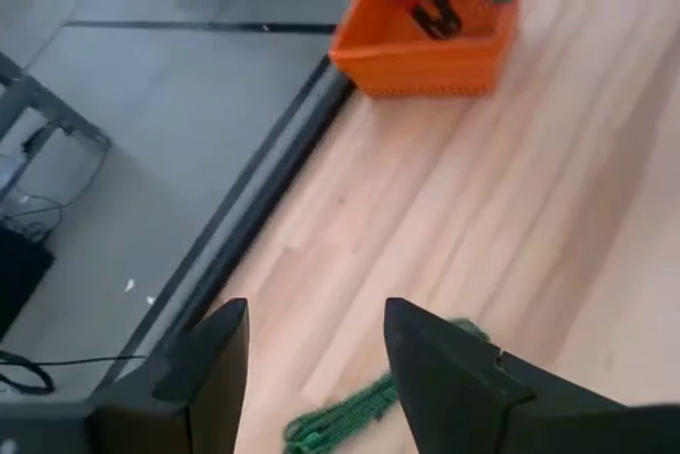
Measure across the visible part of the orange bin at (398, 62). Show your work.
Actual size ≈ 15.4 cm
Edge pixels: (331, 48), (509, 48)
Apparent size = 509 − 331 = 178 px
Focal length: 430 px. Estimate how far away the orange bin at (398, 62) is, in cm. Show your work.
Depth = focal length × actual size ÷ apparent size = 430 × 15.4 ÷ 178 = 37.2 cm
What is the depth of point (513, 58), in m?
0.395
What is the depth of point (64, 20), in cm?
408.6
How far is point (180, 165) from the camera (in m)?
2.116
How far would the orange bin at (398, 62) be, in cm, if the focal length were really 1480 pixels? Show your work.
Depth = focal length × actual size ÷ apparent size = 1480 × 15.4 ÷ 178 = 128.0 cm
